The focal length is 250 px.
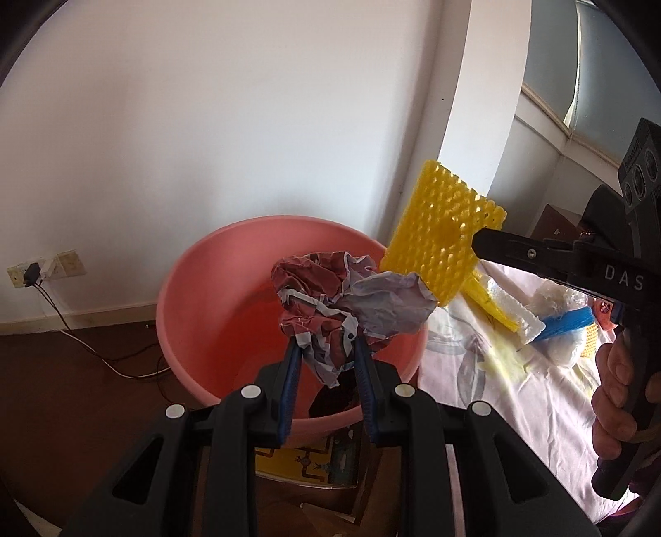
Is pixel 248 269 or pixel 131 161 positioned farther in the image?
pixel 131 161

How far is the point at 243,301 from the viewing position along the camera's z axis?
1.025 feet

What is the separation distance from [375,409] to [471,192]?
13.1 cm

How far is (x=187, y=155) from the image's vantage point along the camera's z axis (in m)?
0.458

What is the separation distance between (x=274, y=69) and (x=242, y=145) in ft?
0.625

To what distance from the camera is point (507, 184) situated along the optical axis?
1015 mm

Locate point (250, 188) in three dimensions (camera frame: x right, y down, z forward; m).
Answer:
(-0.193, -0.225, 0.572)

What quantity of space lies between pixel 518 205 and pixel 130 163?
1.756 meters

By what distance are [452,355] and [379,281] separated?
13.8cm

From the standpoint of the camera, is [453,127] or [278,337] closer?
[278,337]

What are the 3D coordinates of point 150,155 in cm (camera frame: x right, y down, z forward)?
(-40.0, -28.0, 41.7)

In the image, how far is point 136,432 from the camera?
462mm

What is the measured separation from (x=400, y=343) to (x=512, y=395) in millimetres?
132

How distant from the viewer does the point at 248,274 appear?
0.979 feet

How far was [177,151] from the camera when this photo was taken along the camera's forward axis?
43.8cm

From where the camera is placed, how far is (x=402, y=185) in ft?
2.308

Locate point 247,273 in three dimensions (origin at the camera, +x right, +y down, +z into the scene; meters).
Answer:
(-0.099, -0.009, 0.296)

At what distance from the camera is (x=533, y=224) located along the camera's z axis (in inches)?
53.16

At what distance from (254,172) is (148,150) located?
269 mm

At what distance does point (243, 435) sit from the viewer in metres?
0.058

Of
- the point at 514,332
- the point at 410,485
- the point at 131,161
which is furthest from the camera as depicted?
the point at 131,161

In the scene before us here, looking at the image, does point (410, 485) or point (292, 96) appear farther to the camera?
point (292, 96)

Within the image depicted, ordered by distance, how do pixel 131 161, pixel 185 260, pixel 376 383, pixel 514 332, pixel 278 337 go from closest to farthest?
pixel 376 383 → pixel 185 260 → pixel 514 332 → pixel 278 337 → pixel 131 161
